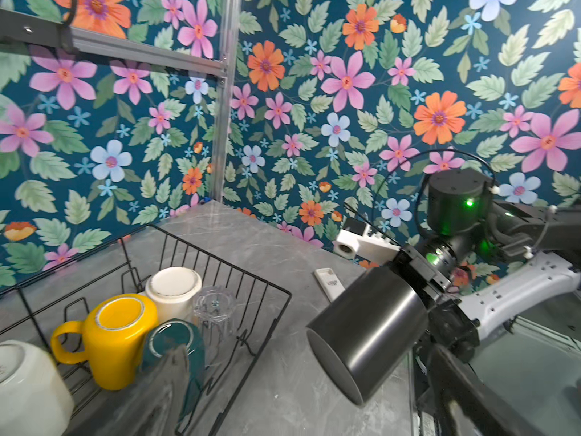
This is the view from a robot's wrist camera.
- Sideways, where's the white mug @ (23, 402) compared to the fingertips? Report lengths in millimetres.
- 275 mm left
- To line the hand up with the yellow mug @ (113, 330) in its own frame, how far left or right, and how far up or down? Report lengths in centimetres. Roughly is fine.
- 24 cm left / 16 cm down
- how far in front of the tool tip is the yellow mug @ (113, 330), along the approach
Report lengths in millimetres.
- 150 mm
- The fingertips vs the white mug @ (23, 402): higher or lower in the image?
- higher
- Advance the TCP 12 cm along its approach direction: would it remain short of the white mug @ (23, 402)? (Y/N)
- N
